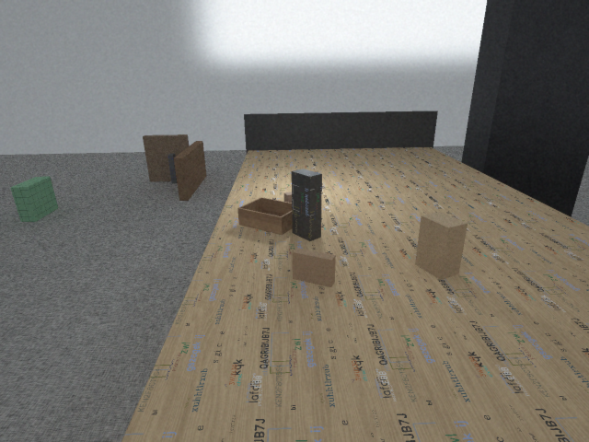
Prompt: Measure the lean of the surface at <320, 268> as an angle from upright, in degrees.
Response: 0

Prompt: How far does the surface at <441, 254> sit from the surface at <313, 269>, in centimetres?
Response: 24.0

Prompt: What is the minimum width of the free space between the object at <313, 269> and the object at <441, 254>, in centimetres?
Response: 18.3

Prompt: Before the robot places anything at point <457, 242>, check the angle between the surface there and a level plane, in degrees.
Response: 90

